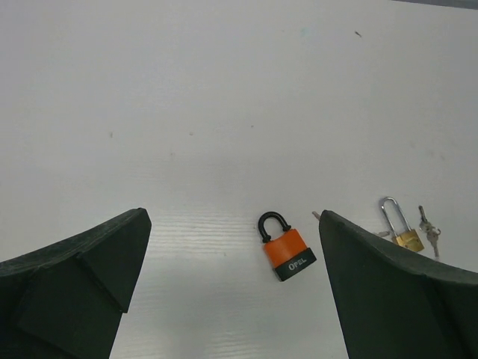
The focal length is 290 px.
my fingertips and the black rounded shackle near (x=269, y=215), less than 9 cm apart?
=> nope
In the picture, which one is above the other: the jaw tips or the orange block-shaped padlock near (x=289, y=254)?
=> the jaw tips
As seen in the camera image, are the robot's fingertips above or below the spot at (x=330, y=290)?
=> above
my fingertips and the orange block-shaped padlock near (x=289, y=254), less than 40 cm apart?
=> yep
